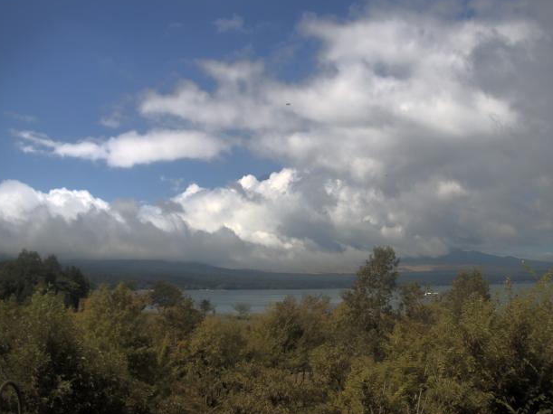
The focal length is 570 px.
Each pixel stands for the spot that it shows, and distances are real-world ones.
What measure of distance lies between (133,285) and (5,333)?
44772mm

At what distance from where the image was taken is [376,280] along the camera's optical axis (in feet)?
113

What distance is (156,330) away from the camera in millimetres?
32359

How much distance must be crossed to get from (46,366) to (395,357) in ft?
35.5

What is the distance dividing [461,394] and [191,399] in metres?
6.54

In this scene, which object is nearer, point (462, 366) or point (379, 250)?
point (462, 366)

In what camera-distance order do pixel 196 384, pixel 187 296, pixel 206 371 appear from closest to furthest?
pixel 196 384 < pixel 206 371 < pixel 187 296

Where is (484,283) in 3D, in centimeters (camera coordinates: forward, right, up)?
(4274, 1562, -575)

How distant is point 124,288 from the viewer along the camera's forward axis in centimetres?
3725

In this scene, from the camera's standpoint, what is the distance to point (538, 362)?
11536mm

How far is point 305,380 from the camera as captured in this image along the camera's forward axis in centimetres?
1487

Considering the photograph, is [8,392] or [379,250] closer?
[8,392]

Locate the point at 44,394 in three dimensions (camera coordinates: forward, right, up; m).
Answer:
(11.69, -4.74, -3.85)

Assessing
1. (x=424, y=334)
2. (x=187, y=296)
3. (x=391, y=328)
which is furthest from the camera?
(x=187, y=296)

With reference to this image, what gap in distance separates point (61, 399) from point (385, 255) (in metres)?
25.1

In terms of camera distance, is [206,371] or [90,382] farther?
[206,371]

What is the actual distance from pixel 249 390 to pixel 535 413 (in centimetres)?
624

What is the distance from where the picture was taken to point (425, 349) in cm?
1808

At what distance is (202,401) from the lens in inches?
554

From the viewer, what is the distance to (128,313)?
26753 millimetres

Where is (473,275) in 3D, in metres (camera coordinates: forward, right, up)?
(44.84, 15.53, -5.39)

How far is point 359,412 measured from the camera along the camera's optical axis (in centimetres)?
1279

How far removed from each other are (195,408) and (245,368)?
1.78 m
